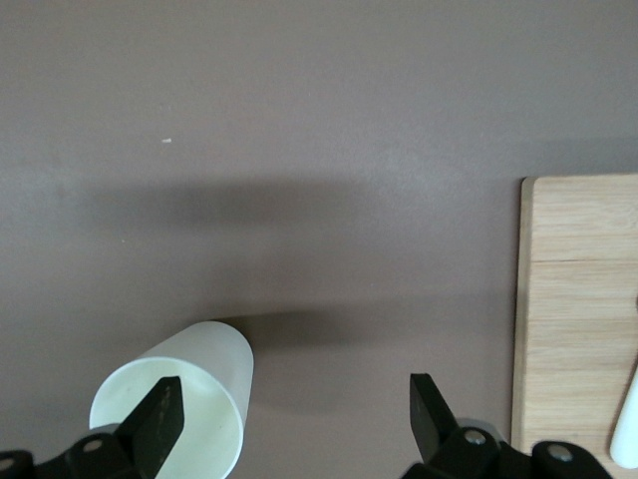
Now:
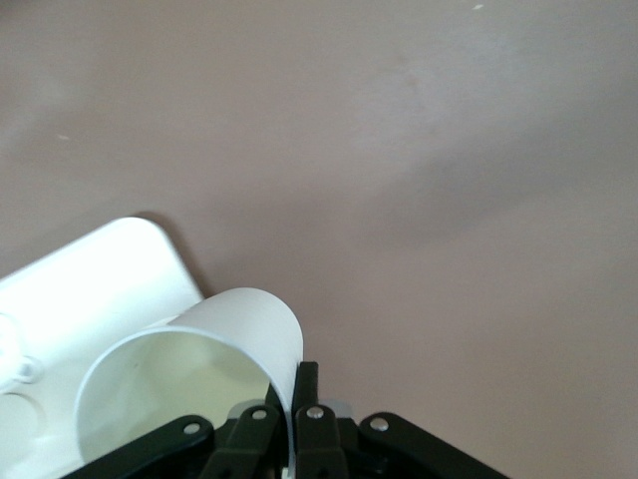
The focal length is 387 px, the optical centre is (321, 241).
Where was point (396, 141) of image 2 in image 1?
[17, 252]
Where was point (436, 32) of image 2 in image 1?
[106, 145]
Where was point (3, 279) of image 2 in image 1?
out of view
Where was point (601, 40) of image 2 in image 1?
[301, 245]
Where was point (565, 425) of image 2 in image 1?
out of view
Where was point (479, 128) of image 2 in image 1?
[125, 282]
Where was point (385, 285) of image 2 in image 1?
out of view
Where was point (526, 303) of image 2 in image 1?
out of view
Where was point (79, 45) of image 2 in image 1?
out of view
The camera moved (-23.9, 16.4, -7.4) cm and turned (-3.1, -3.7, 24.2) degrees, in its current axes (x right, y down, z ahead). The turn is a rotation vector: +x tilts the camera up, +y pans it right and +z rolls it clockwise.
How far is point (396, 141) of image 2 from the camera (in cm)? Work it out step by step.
In image 1: (17, 252)
Lens distortion: small
Corrected for the turn = (17, 252) rotated by (3.1, 3.7, -24.2) degrees = (82, 344)
Parallax in x = 82 − 396 = -314 px
Pixels from centre = 82 − 321 = -239 px
Depth = (focal length × move right − pixels from centre × move ahead) ÷ parallax = (387 × (-23.9) − (-239) × (-7.4)) ÷ (-314) = (-9249.3 − 1768.6) ÷ (-314) = -11017.9 ÷ (-314) = 35.1 cm
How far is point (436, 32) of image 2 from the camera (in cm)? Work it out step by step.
In image 1: (106, 145)
Lens distortion: small
Corrected for the turn = (106, 145) rotated by (3.1, 3.7, -24.2) degrees = (112, 216)
Parallax in x = 112 − 436 = -324 px
Pixels from centre = 112 − 321 = -209 px
Depth = (focal length × move right − pixels from centre × move ahead) ÷ parallax = (387 × (-23.9) − (-209) × (-7.4)) ÷ (-324) = (-9249.3 − 1546.6) ÷ (-324) = -10795.9 ÷ (-324) = 33.3 cm
